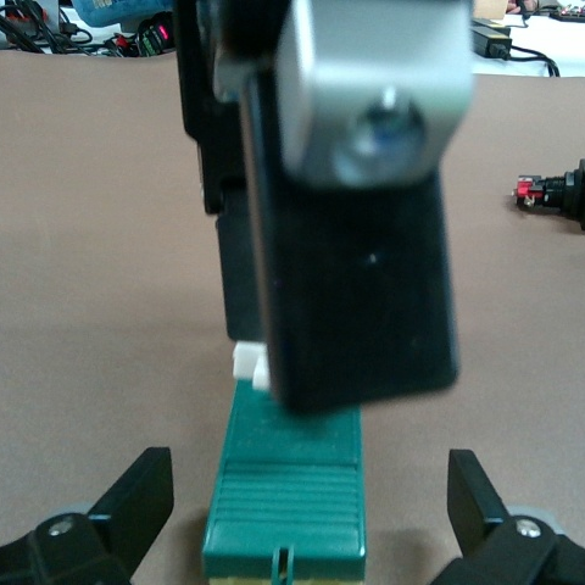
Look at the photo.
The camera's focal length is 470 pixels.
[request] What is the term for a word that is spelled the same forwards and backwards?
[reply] Such a word is called a palindrome.
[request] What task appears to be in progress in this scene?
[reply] The gripper may be being positioned to manipulate an item on the table, although the exact task is not clear from this image alone.
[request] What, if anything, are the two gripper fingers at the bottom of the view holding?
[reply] The fingers do not appear to be holding anything, as they are spread apart with visible gaps between them.
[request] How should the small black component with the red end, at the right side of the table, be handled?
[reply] It would be prudent to grasp it by its black body and avoid pressing on the metal parts near its red end.
